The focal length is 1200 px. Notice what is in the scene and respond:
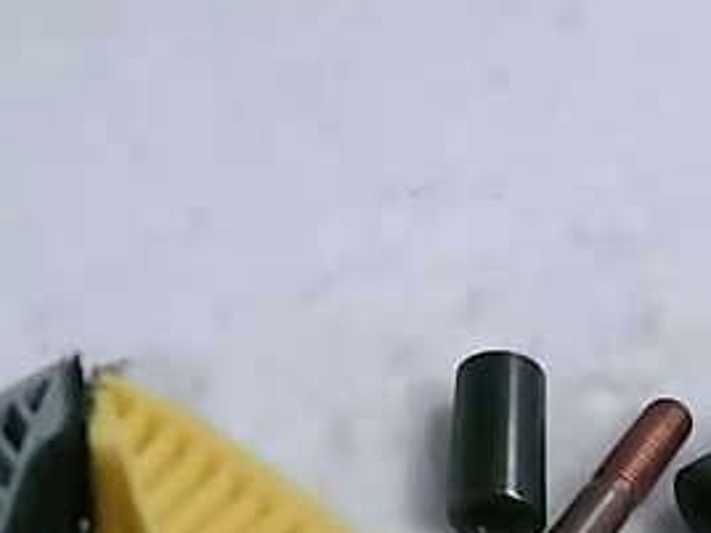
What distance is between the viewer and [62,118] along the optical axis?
1.001 ft

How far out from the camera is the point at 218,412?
9.74 inches

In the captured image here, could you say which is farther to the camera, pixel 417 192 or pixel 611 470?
pixel 417 192

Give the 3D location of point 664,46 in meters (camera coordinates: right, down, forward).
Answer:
(0.083, -0.060, 0.338)

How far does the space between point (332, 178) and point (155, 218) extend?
0.149 ft

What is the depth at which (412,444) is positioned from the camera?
24.6 centimetres

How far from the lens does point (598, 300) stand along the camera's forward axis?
27.6cm

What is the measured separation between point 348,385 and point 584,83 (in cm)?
11.9

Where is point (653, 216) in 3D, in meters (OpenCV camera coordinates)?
(0.069, -0.012, 0.295)

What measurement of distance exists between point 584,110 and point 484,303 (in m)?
0.074

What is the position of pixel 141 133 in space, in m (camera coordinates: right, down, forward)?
(-0.055, -0.034, 0.303)

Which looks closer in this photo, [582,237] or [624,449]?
[624,449]

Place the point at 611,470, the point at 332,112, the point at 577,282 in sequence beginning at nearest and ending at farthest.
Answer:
the point at 611,470 → the point at 577,282 → the point at 332,112

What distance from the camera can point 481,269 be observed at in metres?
0.279

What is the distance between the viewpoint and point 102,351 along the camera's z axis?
0.255 m

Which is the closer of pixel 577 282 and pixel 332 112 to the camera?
pixel 577 282

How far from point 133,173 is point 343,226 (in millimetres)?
54

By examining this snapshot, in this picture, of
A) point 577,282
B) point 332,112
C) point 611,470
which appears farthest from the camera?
point 332,112

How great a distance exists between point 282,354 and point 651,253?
8.9 cm

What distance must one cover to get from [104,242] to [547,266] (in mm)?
102

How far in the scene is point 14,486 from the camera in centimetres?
10.5

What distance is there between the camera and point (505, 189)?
0.298 metres

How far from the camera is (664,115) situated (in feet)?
1.047
